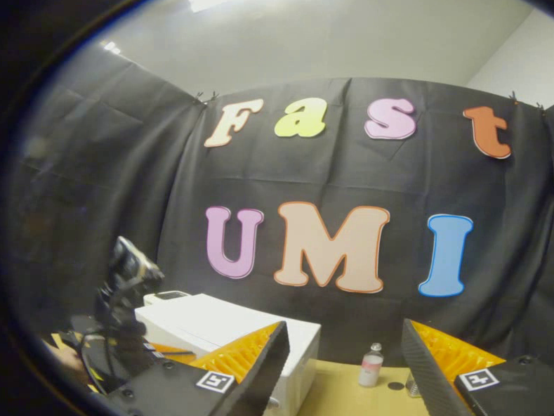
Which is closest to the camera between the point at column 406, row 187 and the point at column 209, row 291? point at column 406, row 187
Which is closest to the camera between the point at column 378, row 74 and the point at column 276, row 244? point at column 276, row 244
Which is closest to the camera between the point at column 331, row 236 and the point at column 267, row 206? point at column 331, row 236
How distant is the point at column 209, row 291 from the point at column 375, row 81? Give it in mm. 1204
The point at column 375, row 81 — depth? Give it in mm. 753
